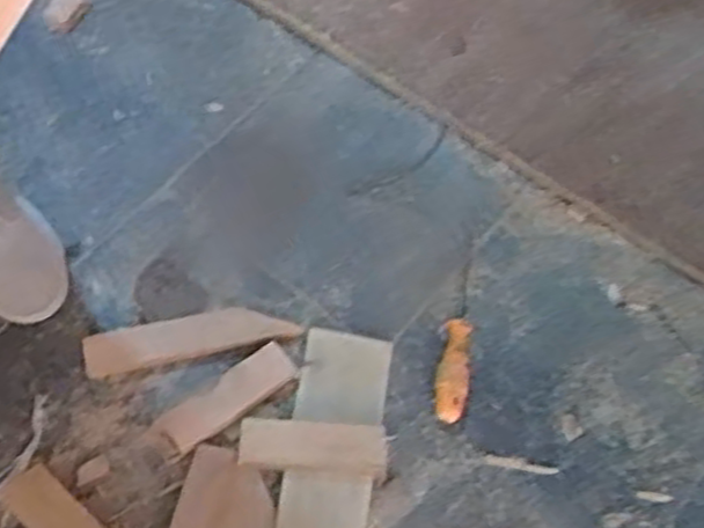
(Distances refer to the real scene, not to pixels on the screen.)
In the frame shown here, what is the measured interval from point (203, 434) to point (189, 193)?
0.886ft

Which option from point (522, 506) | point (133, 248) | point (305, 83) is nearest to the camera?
point (522, 506)

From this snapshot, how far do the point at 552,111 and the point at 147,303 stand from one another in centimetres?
48.8

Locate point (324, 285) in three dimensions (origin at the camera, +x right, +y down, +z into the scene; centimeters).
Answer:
(-2.7, 2.2, 86.2)

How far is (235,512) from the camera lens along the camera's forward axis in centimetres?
72.9

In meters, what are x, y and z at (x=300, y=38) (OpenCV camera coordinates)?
(-0.060, -0.260, 0.986)

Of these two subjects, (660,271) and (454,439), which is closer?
(454,439)

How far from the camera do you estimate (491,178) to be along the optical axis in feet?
3.05

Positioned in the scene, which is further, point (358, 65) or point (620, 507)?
point (358, 65)

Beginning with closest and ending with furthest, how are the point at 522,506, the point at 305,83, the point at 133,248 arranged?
1. the point at 522,506
2. the point at 133,248
3. the point at 305,83

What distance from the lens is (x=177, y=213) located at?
2.926 feet

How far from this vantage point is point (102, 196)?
892mm

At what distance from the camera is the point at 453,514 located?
75.2 centimetres

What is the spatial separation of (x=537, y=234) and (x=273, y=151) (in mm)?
296

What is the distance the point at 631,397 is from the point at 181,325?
1.414ft

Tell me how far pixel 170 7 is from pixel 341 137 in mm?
269

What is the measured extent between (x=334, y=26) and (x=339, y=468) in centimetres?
50.6

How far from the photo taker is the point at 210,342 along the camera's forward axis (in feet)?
2.68

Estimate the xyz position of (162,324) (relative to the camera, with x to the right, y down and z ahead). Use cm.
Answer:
(-18.3, 5.9, 82.2)

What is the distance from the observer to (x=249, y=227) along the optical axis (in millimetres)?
891

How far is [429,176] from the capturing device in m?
0.94

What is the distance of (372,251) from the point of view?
0.88 meters

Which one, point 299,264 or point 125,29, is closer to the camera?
point 299,264
